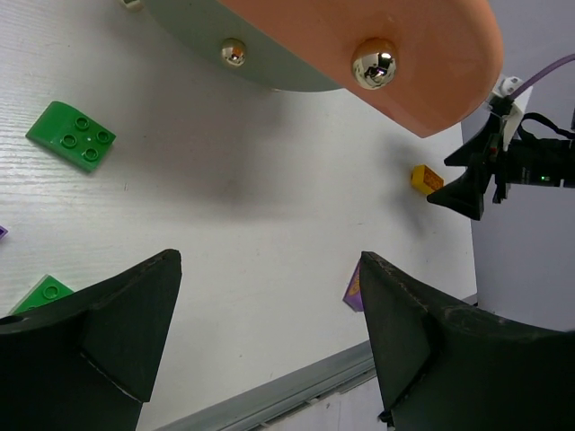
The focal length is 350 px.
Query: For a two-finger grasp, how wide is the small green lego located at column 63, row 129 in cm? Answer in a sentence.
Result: The span of the small green lego located at column 63, row 129 from edge to edge is 3.3 cm.
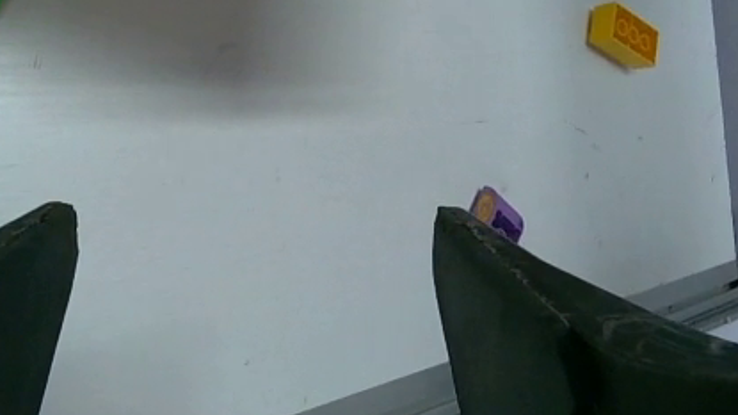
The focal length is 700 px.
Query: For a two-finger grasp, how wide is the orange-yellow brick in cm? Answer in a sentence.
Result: The span of the orange-yellow brick from edge to edge is 3.8 cm.
